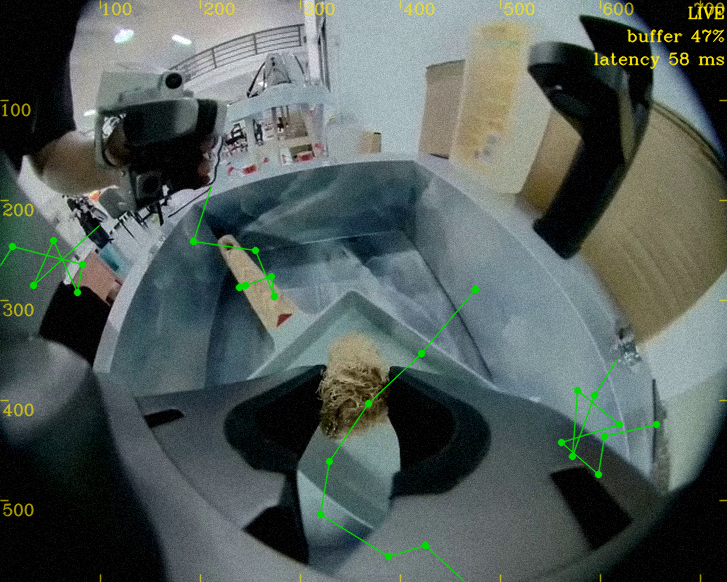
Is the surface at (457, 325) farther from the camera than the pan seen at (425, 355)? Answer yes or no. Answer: Yes.
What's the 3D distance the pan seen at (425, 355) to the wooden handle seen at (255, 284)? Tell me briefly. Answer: About 7.9 inches.
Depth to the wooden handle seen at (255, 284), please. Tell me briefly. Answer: Approximately 6.7 inches.
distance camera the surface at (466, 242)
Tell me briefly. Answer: Roughly 6.8 inches from the viewpoint.
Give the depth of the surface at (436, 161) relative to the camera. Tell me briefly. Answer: Looks like 8.8 inches.
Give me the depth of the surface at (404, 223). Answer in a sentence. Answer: The camera is 12.4 inches from the surface at (404, 223).
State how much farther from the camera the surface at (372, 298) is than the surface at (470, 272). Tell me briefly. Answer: Something like 2.2 inches.
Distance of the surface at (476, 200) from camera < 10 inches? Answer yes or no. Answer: Yes.
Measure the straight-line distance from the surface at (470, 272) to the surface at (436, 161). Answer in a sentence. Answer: I'd say 7.3 inches.
